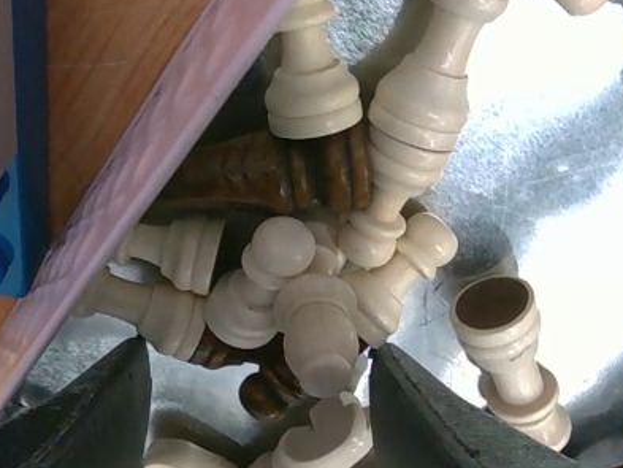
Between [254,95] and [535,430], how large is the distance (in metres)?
0.099

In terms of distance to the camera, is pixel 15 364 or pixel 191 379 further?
pixel 191 379

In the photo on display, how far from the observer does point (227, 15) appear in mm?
100

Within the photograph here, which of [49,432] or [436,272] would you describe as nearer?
[49,432]

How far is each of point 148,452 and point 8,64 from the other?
0.098 meters

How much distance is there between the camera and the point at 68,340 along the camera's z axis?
0.516 feet

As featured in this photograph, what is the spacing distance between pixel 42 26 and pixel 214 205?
43 millimetres

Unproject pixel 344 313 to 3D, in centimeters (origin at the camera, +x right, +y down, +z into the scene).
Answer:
(0.6, 1.4, 12.4)

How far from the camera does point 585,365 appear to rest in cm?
17.2

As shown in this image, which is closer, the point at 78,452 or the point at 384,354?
the point at 78,452

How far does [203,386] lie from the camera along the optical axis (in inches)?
6.54

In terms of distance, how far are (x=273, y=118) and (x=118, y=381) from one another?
5.2 centimetres

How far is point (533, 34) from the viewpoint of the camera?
4.98 inches

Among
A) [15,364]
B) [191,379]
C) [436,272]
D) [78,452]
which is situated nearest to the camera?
[78,452]

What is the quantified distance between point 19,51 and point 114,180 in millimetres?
25

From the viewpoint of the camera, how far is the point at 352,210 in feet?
0.417

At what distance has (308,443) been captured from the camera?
0.157 metres

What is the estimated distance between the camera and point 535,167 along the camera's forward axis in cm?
14.1

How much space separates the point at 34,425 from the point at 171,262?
44 millimetres

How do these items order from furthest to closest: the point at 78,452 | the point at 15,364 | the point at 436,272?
the point at 436,272 → the point at 15,364 → the point at 78,452

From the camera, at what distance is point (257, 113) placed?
5.14 inches

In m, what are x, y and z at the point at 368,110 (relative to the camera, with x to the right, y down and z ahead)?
(0.010, -0.022, 0.124)

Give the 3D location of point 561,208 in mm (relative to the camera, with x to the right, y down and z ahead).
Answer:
(52, -5, 147)
